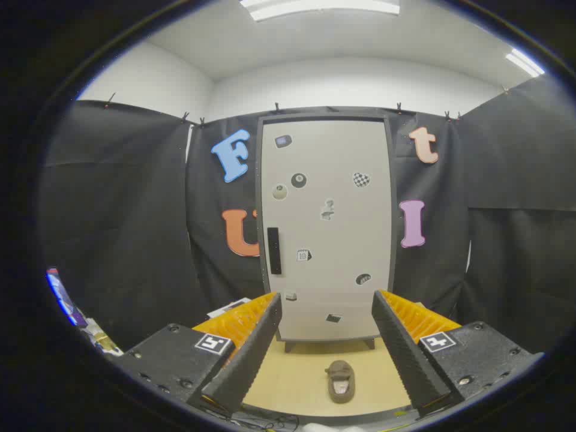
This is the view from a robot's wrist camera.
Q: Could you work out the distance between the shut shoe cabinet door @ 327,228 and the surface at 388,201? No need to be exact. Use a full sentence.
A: In the real scene, the shut shoe cabinet door @ 327,228 and the surface at 388,201 are separated by 0.19 m, point to point.
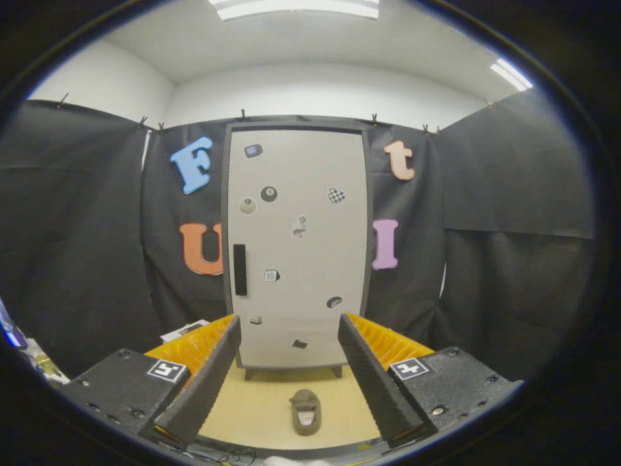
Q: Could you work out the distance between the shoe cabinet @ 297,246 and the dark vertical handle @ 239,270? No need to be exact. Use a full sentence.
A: In the real scene, the shoe cabinet @ 297,246 and the dark vertical handle @ 239,270 are separated by 0.16 m, point to point.
